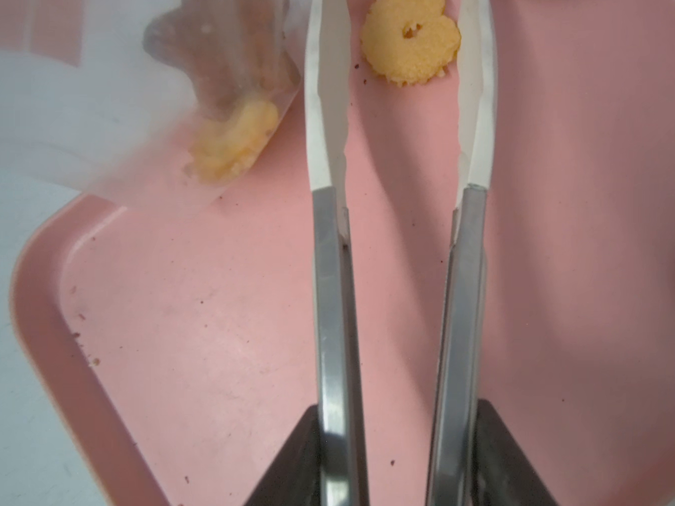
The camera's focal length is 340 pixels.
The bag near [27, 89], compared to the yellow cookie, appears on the left side in the image.
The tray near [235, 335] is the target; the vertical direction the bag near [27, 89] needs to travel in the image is down.
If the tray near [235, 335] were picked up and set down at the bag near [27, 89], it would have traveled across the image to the left.
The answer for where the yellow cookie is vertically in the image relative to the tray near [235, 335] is up.
